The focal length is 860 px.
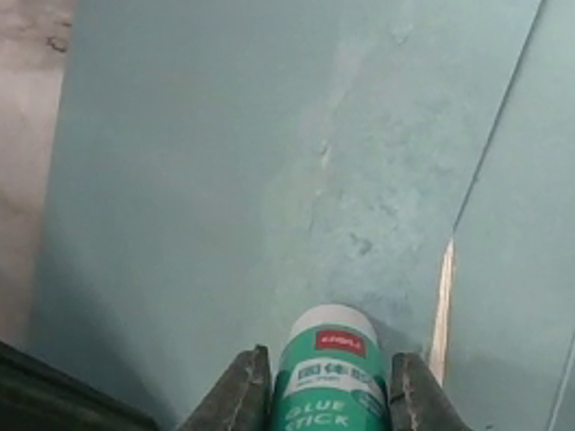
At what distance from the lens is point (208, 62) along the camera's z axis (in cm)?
17.1

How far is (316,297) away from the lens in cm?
17.0

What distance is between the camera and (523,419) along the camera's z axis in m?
0.161

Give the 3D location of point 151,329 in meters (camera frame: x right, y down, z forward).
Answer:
(-0.028, 0.024, 0.180)

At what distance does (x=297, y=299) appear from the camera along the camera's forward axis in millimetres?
171

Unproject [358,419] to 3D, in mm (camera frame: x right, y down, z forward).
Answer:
(10, 29, 118)

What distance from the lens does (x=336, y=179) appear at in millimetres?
166

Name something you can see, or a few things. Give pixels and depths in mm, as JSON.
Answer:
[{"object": "envelope", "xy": [282, 18], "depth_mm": 166}]

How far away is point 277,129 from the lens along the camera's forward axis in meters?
0.168

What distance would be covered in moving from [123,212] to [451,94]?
71 mm

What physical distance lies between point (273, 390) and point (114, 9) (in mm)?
84

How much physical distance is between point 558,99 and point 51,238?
0.107 m

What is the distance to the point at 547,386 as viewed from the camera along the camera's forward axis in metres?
0.160

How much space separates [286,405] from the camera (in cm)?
12.4

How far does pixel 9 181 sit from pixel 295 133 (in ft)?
0.205

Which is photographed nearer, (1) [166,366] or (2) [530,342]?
(2) [530,342]
